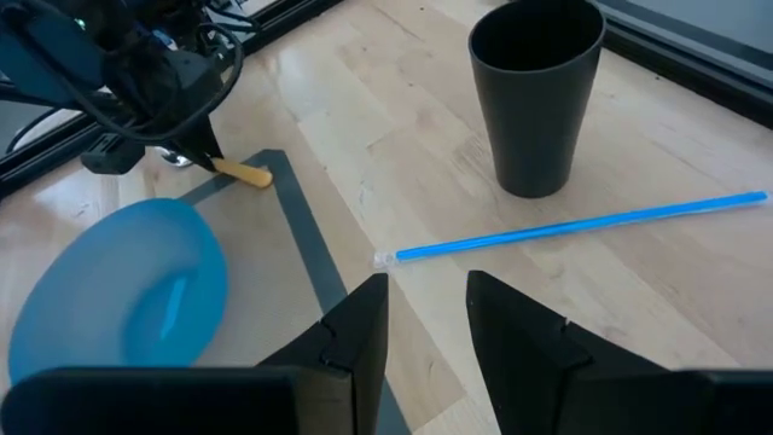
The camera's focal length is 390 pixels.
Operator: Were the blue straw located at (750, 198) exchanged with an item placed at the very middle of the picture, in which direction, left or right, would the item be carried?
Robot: right
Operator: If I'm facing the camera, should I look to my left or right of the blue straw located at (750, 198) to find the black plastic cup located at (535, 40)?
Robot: right
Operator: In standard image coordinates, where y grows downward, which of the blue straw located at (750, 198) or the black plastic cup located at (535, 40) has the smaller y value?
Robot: the black plastic cup
